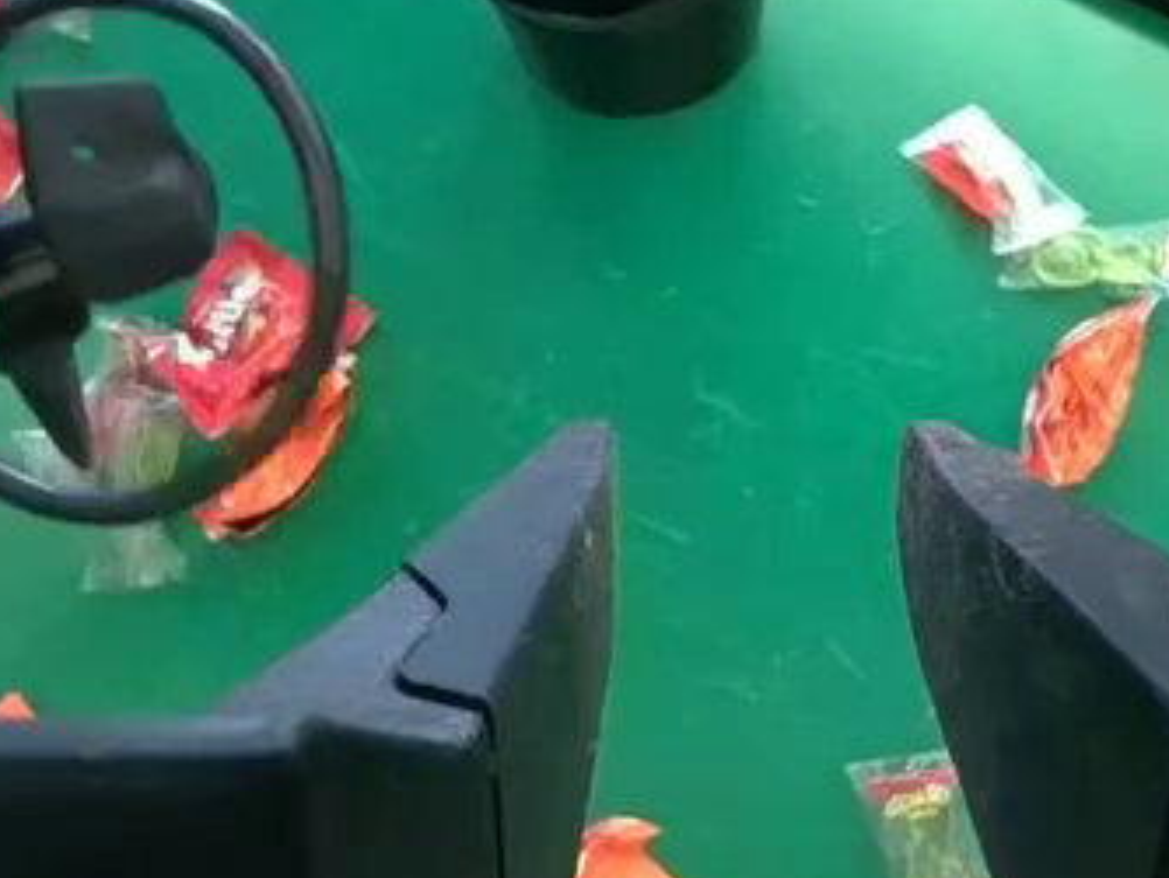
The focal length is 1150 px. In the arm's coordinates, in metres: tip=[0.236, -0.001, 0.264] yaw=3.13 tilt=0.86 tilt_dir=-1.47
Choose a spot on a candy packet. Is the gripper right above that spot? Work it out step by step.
Candy packet: at (967, 155)
Spot straight below the gripper: (825, 778)
Offset right in the image ≈ 0.068 m
Offset up in the image ≈ 0.230 m
Image right, in the arm's axes = (cos(yaw), sin(yaw)) = (cos(3.13), sin(3.13)) = (-1.000, 0.012)
Image up, in the arm's axes = (-sin(yaw), cos(yaw)) = (-0.012, -1.000)
Move = offset right · image right + offset up · image up = 0.068 · (-1.000, 0.012) + 0.230 · (-0.012, -1.000) = (-0.071, -0.229) m
New position = tip + move = (0.236, -0.001) + (-0.071, -0.229) = (0.165, -0.230) m
Distance to move = √((-0.071)² + (-0.229)²) = 0.240 m
Lined up (within 0.02 m)? 0.240 ≥ 0.02, so no
